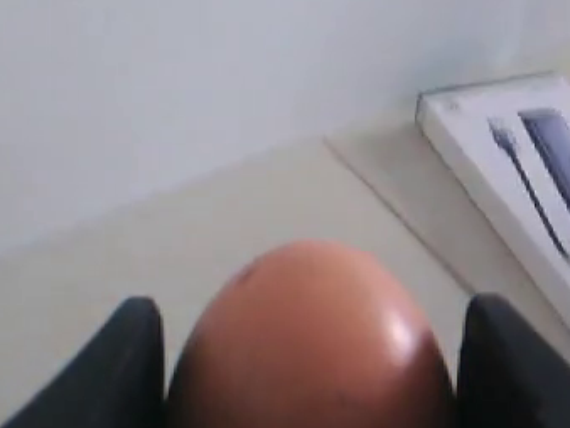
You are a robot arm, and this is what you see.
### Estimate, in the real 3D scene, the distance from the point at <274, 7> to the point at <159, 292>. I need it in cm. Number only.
17.7

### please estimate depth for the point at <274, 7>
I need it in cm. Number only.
48.4

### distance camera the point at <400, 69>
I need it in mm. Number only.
580

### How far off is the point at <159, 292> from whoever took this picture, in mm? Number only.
474

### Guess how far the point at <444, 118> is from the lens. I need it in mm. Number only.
572

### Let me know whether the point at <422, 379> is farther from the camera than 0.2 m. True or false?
False

